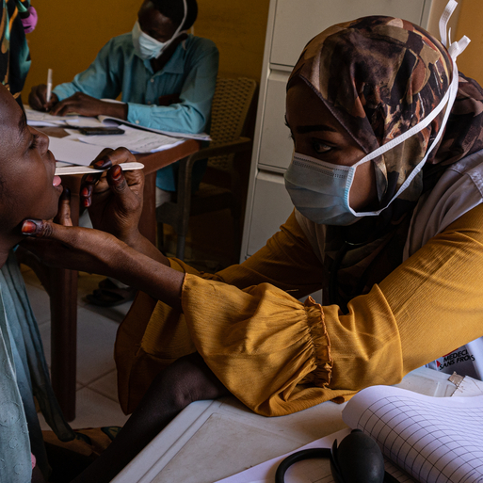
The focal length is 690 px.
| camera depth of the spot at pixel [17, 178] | 90.3 centimeters |
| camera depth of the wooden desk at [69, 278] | 160.2 centimeters |
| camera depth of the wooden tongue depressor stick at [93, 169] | 108.0 centimeters |
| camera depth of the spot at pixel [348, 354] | 86.5 centimeters |
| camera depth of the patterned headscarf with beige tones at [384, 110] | 98.8 centimeters |
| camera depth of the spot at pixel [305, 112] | 101.9 centimeters |
